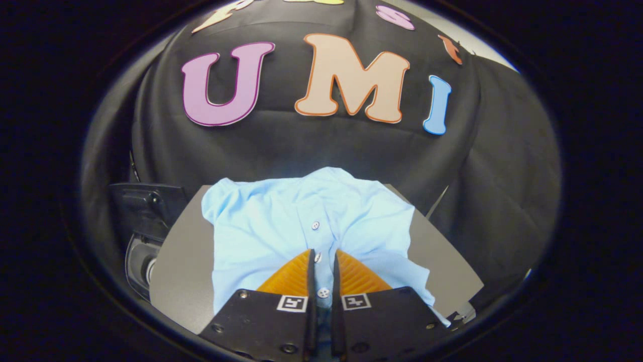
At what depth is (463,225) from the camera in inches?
25.04

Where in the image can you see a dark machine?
(145, 226)

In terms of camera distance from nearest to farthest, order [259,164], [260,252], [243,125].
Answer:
[260,252] → [243,125] → [259,164]

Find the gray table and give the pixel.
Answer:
(186, 262)

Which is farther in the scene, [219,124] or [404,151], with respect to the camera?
[404,151]

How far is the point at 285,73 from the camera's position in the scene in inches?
13.62

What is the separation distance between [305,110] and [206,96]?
0.339 meters

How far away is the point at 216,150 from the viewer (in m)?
0.457

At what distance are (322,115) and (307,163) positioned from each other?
0.191 meters

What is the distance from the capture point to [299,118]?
1.461ft

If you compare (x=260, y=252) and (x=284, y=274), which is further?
(x=260, y=252)

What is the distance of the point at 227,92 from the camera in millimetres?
349

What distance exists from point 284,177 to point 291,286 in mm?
515

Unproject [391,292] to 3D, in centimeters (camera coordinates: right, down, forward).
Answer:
(3.3, 6.1, 6.2)

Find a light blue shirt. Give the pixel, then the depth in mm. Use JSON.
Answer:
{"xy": [260, 226], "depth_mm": 173}

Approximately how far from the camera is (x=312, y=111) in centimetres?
43.0

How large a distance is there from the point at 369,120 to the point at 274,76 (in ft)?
1.107

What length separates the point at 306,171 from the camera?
1.849 feet

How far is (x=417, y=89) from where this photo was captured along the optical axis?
1.377 ft

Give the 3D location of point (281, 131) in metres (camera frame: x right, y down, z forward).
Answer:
(-0.136, -0.195, 0.465)
